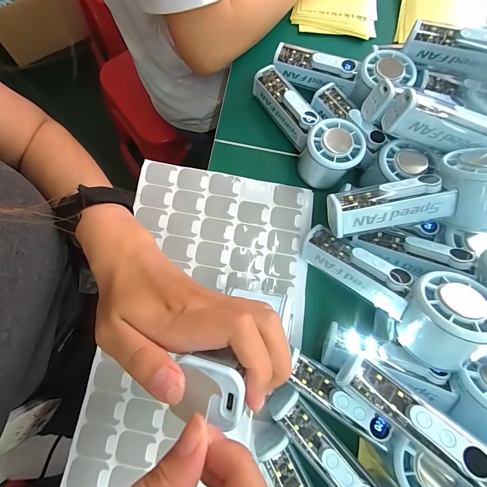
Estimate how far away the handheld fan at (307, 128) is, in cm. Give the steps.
Endpoints: (253, 81), (361, 160)
Real size ≈ 15.1 cm
Size in pixels = √((361 − 253)² + (160 − 81)²) = 134 px
Focal length ≈ 290 px
Depth = focal length × real size / size in pixels = 290 × 15.1 / 134 = 32.7 cm
